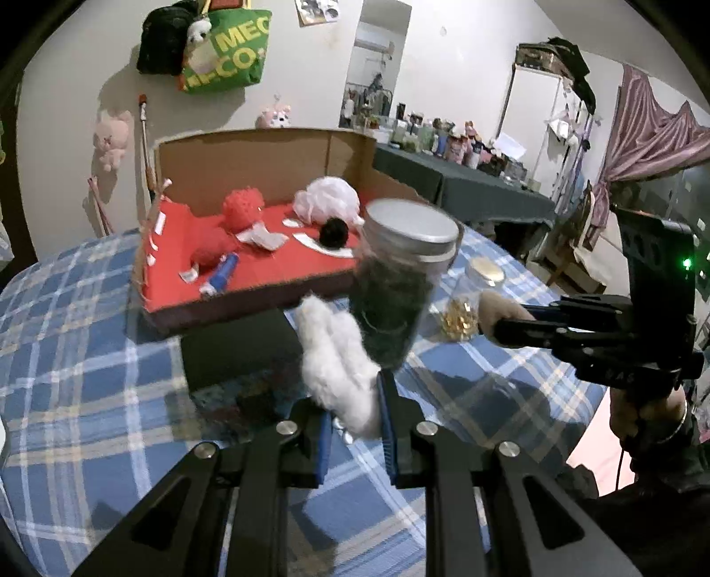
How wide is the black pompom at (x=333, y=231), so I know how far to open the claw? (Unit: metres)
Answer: Something like 0.038 metres.
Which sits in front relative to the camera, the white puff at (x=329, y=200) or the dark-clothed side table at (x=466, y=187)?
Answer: The nearer one is the white puff.
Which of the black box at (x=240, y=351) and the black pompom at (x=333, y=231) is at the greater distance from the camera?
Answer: The black pompom lies farther out.
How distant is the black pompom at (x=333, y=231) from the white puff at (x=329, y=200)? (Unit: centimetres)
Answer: It comes to 7.1 centimetres.
